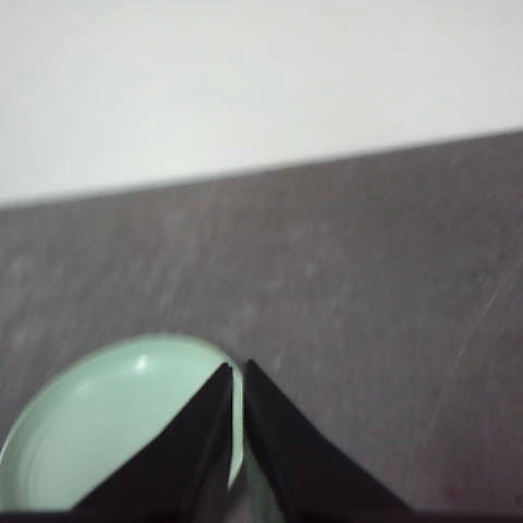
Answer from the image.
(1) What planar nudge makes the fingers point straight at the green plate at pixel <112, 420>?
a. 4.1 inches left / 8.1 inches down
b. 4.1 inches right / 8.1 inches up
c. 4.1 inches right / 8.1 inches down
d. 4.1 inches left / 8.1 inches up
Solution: a. 4.1 inches left / 8.1 inches down
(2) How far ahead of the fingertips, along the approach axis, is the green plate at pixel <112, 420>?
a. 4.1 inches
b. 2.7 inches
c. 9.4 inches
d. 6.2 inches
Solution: c. 9.4 inches
